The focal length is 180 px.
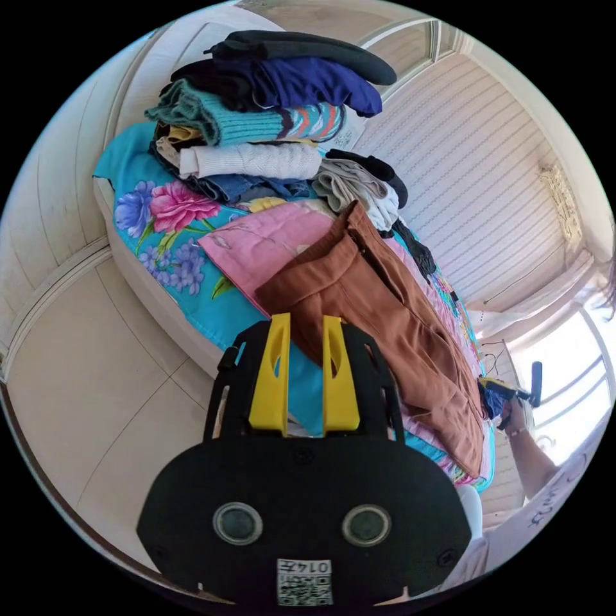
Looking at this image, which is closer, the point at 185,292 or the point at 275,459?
the point at 275,459

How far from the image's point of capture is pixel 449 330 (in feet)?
2.226

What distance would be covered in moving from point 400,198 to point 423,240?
1566 millimetres

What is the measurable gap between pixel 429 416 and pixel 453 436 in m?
0.131

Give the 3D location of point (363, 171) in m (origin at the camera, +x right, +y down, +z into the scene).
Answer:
(0.143, -0.385, 0.384)

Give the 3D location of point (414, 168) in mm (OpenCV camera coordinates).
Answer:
(1066, -1488, 1296)

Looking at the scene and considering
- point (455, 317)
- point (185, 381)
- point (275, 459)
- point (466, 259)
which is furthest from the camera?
point (466, 259)

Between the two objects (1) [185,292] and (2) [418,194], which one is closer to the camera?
(1) [185,292]

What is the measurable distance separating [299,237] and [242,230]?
96mm

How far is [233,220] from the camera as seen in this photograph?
0.228m

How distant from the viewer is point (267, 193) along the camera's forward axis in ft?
1.005

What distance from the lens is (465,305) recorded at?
1843 millimetres

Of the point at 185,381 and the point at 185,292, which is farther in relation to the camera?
the point at 185,381

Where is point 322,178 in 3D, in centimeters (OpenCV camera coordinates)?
(3.6, -40.6, 45.3)

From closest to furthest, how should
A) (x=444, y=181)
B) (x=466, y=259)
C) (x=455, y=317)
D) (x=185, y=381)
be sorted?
(x=185, y=381), (x=455, y=317), (x=444, y=181), (x=466, y=259)

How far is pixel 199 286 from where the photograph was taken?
0.201 metres

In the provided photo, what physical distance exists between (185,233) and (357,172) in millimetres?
446

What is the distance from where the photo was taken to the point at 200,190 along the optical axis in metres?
0.214

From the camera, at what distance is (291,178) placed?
316 millimetres

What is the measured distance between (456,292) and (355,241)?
2.357m

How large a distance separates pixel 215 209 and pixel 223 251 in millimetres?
89

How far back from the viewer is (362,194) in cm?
42.3

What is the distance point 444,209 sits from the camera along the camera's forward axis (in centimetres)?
140.4
